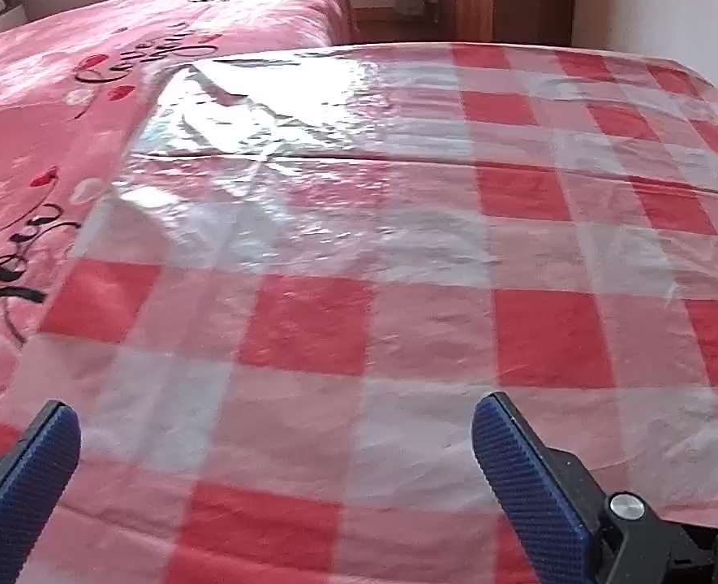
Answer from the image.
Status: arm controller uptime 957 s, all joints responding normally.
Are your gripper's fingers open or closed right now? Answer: Open
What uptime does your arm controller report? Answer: 957 s
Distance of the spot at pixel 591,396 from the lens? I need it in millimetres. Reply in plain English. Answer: Approximately 196 mm.
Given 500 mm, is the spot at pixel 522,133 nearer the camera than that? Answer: yes
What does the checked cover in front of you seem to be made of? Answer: It seems to be made of thin, shiny plastic.
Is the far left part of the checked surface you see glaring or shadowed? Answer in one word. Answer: Glaring
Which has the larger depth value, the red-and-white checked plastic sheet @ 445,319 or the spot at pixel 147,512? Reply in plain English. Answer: It would be the red-and-white checked plastic sheet @ 445,319.
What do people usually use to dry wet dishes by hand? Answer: A dish towel
